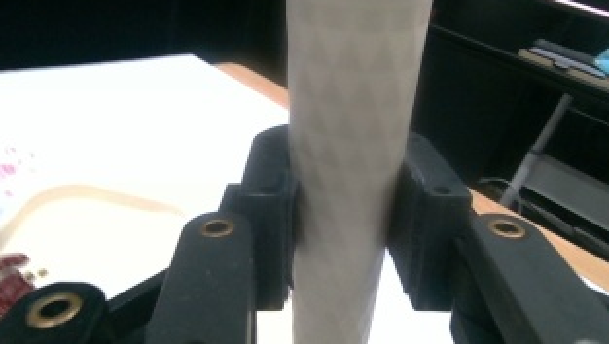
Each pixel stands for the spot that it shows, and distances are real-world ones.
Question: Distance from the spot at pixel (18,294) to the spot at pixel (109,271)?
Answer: 5.0cm

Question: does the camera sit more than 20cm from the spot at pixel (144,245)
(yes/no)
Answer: Yes

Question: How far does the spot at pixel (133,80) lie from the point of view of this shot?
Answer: 52.1cm

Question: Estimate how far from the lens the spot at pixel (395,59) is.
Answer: 7.0cm

